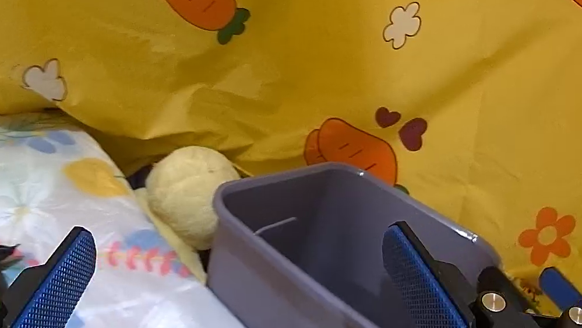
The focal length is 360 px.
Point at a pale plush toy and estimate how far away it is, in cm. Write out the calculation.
Location: (183, 182)
Edge pixels: (171, 229), (205, 147)
Size in pixels = sqrt((205 - 171)^2 + (229 - 147)^2) = 89 px
Physical size: about 11.6 cm
Distance from the camera = focal length * physical size / size in pixels = 360 * 11.6 / 89 = 46.9 cm
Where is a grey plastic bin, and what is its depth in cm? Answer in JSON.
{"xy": [300, 309], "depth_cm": 20.9}
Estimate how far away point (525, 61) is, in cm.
32.3
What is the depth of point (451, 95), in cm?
40.6
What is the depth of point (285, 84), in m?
0.59
